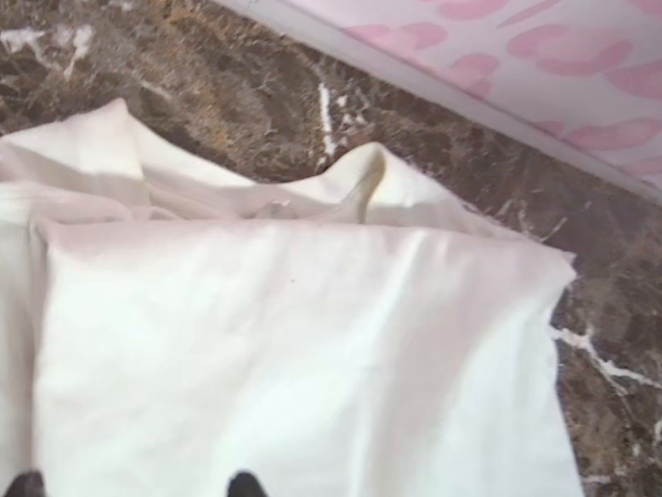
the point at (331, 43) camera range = 34.3 centimeters.
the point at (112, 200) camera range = 22.3 centimeters.
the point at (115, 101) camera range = 23.4 centimeters.
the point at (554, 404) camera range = 38.2 centimeters.
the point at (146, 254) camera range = 20.8 centimeters.
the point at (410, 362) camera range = 30.5 centimeters.
